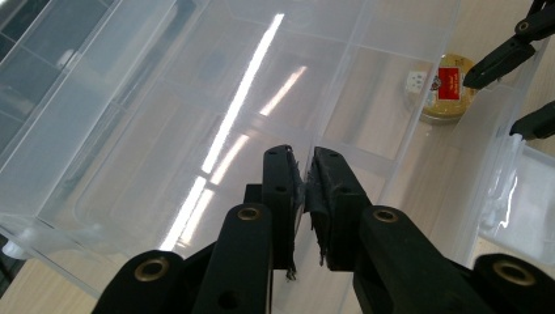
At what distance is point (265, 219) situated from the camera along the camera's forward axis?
7.1cm

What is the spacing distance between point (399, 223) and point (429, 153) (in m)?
0.245

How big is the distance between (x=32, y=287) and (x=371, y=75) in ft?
1.513

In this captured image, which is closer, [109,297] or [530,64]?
[109,297]

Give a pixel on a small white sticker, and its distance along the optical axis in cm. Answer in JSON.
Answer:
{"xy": [414, 81], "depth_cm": 30.6}

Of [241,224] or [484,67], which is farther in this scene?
[484,67]

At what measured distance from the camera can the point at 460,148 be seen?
0.906 feet

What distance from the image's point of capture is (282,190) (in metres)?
0.085

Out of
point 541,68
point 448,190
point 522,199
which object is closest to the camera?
point 522,199

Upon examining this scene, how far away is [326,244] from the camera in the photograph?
85 millimetres

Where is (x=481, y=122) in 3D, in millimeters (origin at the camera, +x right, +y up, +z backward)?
(188, 32, -261)

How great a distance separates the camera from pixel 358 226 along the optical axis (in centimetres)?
8.0

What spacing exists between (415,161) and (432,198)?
39 millimetres

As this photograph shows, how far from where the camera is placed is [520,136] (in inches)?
7.39

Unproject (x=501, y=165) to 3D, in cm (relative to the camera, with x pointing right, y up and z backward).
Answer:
(15.5, -0.6, -19.5)

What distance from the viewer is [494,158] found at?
0.199m

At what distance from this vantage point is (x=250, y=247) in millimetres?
61

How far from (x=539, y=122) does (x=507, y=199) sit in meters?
0.068
